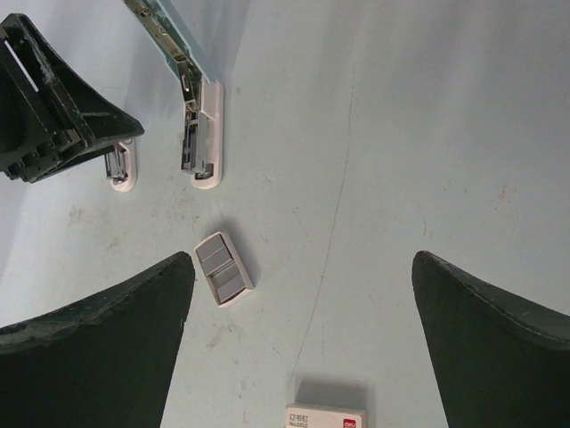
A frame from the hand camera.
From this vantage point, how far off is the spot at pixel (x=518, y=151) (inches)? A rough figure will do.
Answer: 10 inches.
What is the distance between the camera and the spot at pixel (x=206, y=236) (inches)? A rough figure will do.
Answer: 13 inches.
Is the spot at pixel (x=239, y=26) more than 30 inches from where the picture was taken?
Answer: Nope.
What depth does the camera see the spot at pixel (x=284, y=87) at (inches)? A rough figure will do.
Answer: 13 inches.
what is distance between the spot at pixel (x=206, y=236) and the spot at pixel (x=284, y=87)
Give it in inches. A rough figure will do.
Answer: 6 inches.
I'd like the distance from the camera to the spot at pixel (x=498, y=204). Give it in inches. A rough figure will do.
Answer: 10 inches.
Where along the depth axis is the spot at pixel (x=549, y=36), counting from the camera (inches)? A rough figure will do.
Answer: 10 inches.
